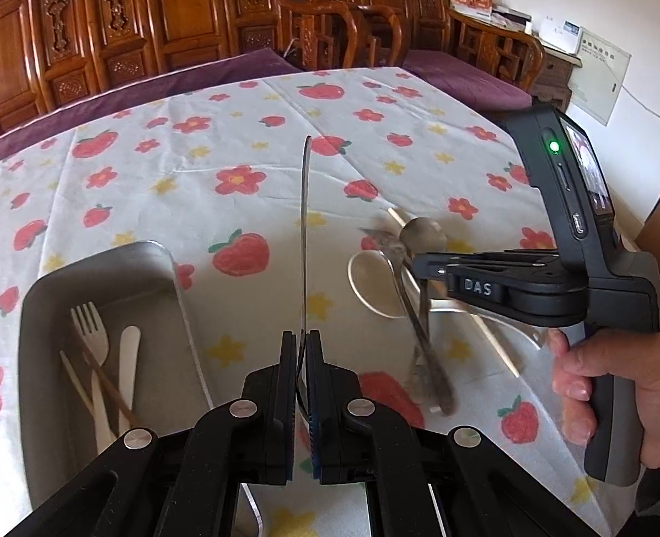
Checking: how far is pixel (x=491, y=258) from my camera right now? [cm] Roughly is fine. 19cm
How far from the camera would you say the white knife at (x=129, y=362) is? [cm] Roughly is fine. 20cm
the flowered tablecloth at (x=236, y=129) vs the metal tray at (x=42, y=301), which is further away The flowered tablecloth
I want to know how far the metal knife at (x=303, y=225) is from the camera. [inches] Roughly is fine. 12in
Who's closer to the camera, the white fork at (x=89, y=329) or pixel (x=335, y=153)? The white fork at (x=89, y=329)
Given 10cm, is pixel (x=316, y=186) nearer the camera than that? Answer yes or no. No
